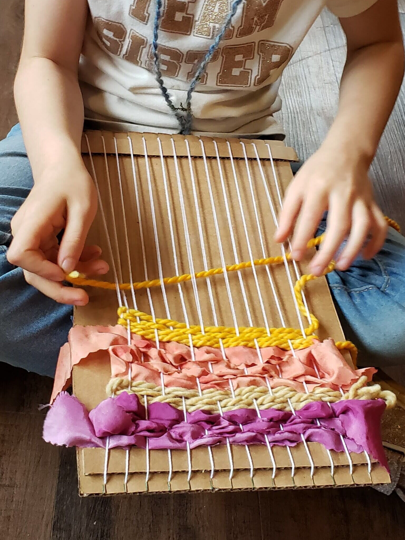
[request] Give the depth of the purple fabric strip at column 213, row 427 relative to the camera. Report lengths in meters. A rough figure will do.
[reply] Estimated at 0.57 meters.
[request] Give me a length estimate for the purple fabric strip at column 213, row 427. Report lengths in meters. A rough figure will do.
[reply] Probably 0.27 meters.
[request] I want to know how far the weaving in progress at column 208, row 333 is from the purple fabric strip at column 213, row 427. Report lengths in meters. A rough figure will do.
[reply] Just about 0.10 meters.
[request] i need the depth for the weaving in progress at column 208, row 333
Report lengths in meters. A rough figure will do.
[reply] The camera is 0.64 meters from the weaving in progress at column 208, row 333.
